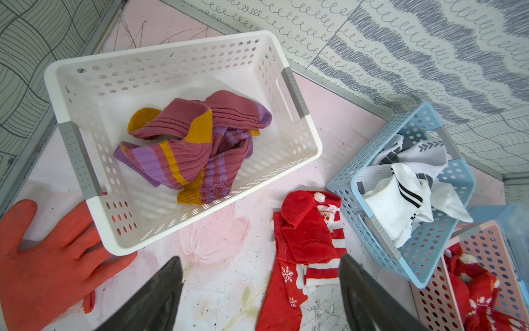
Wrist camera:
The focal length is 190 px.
The forward offset of the white basket at (184,45) from the gripper's fingertips along the approach axis is 227 mm.
Compared with the jaws, the white basket at (184,45) is off to the left.
Aiming the end effector at the white basket at (184,45) requires, in the camera image, a move up.
